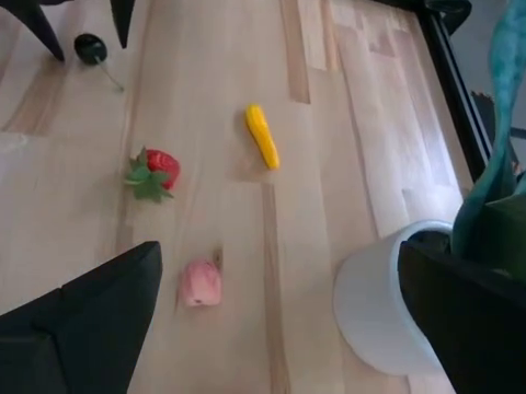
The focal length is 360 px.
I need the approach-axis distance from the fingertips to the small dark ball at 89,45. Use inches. 8.5 inches
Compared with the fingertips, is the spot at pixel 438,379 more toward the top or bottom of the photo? bottom
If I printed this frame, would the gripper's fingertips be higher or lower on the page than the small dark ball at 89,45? lower
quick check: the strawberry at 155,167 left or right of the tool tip left
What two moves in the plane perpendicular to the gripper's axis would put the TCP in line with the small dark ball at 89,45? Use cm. 14.7 centimeters to the left; 6.9 centimeters up
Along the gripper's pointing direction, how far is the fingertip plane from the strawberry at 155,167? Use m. 0.142 meters
